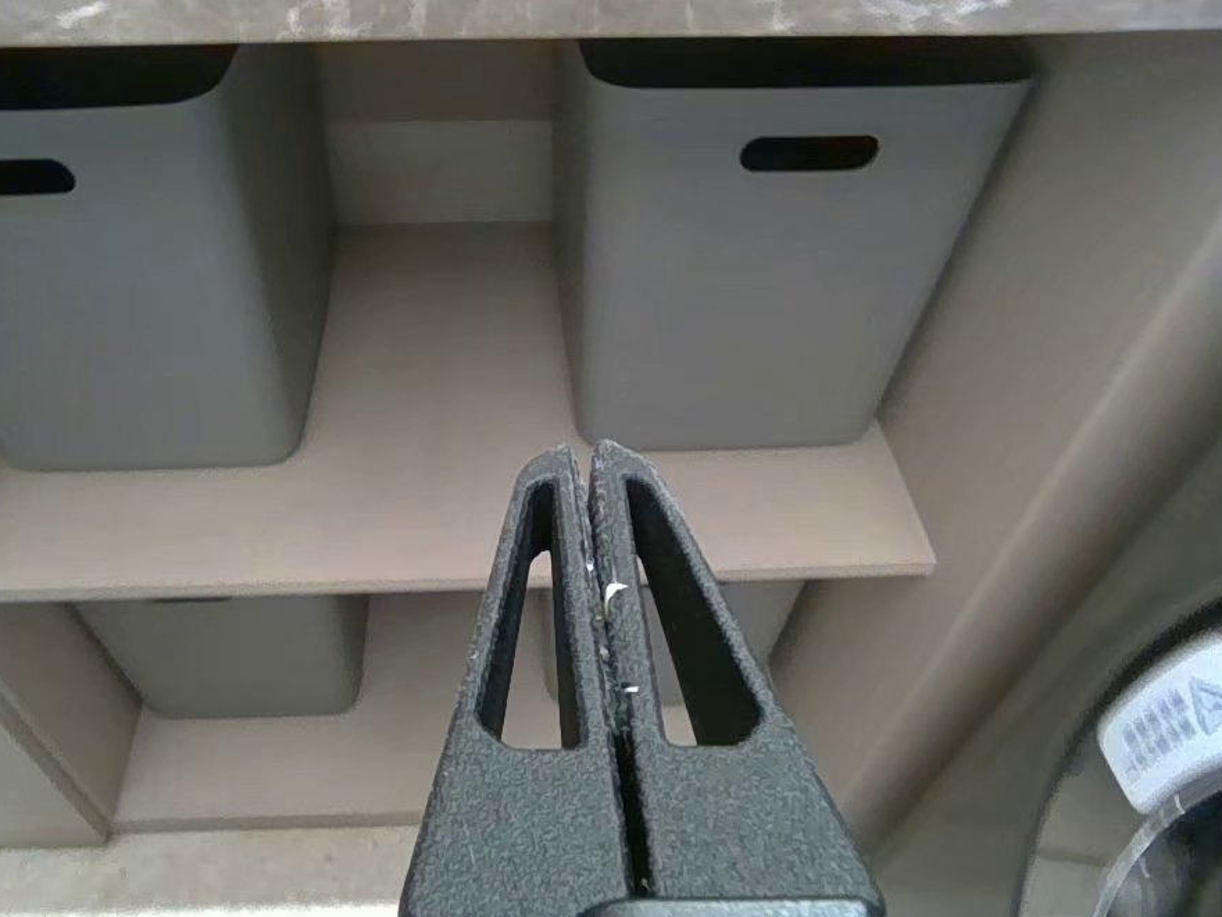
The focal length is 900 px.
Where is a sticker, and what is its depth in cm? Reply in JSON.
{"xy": [1176, 731], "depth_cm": 40.0}
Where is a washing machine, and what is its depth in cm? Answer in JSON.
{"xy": [1146, 838], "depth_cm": 41.6}
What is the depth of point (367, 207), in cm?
90.0
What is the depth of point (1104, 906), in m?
0.45
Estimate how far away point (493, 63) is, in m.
0.79
